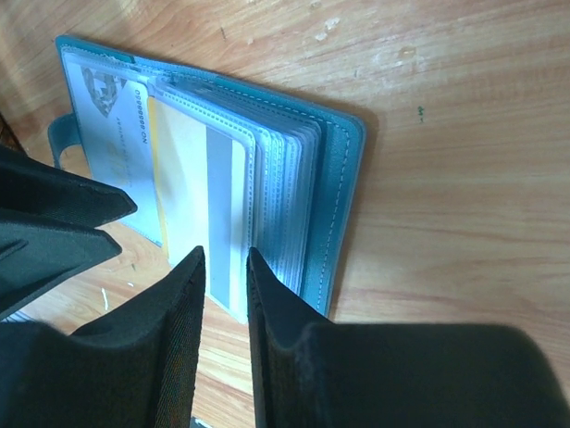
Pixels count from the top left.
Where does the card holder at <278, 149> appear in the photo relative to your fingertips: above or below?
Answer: above
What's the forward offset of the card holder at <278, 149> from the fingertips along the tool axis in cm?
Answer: 0.6
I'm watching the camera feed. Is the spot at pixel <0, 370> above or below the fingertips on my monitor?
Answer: below
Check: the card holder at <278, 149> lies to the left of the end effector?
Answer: no
